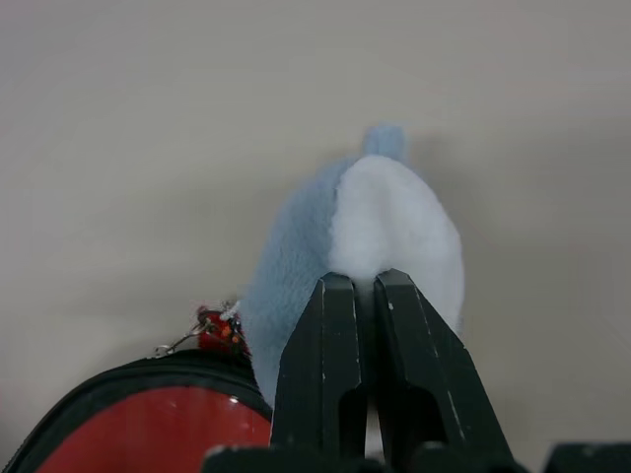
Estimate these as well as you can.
From where the camera is, is the surface at (376, 313) the more distant one compared to the red bead at (208, 331)? True or false? False
From where the camera is, is the surface at (343, 364) the more distant one compared to the surface at (383, 253)? True or false? False
From where the camera is, is the surface at (344, 340) the more distant one compared to the surface at (262, 260)? True or false? False
Let me know the depth of the surface at (300, 292). [millimetres] Digits only. 100
Depth of the surface at (298, 284) from the viewer in millimetres? Digits only. 101
